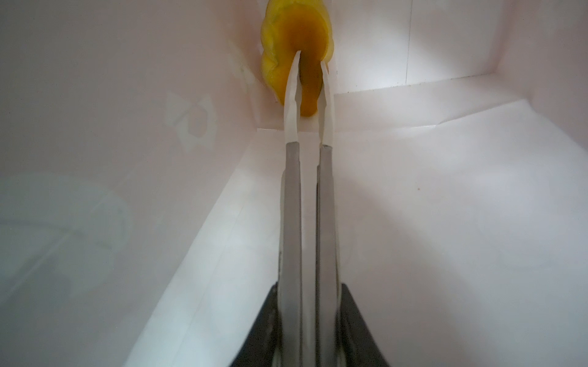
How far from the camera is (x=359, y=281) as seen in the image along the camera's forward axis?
175mm

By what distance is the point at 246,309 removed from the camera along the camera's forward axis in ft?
0.550

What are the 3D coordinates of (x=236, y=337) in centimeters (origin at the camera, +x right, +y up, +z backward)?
(-5.6, -11.7, -16.1)

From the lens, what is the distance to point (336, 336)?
0.066m

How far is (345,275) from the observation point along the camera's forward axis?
0.177 meters

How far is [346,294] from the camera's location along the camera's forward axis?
7.1cm

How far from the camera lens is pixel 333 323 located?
0.068m

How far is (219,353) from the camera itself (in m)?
0.156

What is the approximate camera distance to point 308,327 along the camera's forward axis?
0.103m

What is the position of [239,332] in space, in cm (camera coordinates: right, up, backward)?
(-5.3, -11.4, -16.1)

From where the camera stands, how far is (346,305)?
7.0cm

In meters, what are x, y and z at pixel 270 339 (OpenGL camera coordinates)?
(-0.012, -0.047, -0.064)
